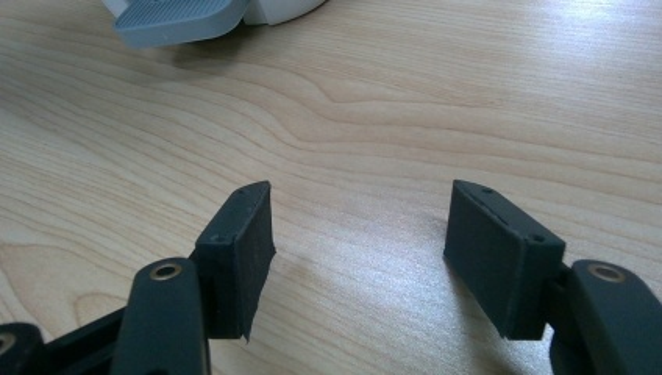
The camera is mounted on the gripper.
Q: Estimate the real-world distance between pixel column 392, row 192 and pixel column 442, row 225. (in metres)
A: approx. 0.021 metres
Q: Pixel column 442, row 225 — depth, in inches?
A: approx. 4.5 inches
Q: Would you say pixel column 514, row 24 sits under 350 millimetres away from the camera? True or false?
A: true
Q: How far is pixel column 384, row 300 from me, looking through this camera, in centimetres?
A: approx. 10.4 centimetres
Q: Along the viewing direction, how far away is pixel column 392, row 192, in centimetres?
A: approx. 12.4 centimetres
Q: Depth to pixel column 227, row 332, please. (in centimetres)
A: approx. 7.1 centimetres
